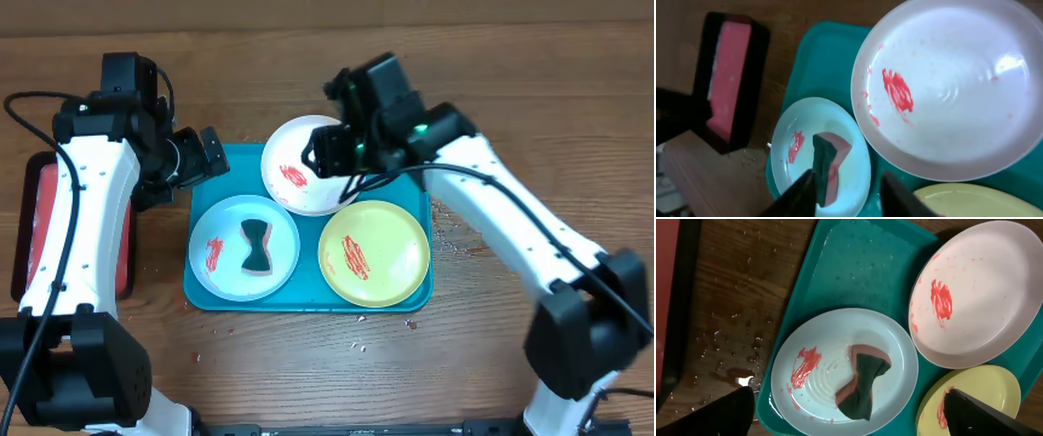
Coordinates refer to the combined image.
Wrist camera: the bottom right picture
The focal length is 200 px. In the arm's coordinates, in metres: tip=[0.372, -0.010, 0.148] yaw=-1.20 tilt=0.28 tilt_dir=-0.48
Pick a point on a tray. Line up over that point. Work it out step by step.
Tray: at (855, 267)
Where the gripper would land: (823, 324)
Gap right in the image: about 0.040 m
Gap up in the image: about 0.065 m
Image right, in the arm's axes = (cos(yaw), sin(yaw)) = (cos(-1.20), sin(-1.20)) = (0.362, -0.932)
Image up, in the arm's axes = (-sin(yaw), cos(yaw)) = (0.932, 0.362)
Move = gap right * image right + gap up * image up = 0.040 * (0.362, -0.932) + 0.065 * (0.932, 0.362) = (0.075, -0.014) m
Goal = tip + move = (0.372, -0.010) + (0.075, -0.014) = (0.447, -0.024) m
Length of the move = sqrt(0.075^2 + (-0.014)^2) = 0.076 m
Already lined up (within 0.02 m)? 0.076 >= 0.02, so no
